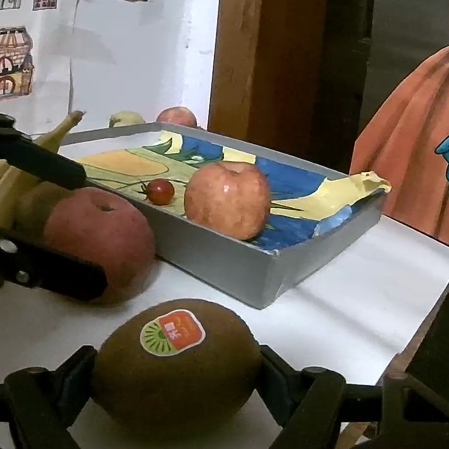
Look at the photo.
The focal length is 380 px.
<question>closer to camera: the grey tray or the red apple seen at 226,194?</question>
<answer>grey tray</answer>
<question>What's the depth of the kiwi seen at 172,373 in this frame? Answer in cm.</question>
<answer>10.8</answer>
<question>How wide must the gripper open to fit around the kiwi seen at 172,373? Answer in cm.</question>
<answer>5.3</answer>
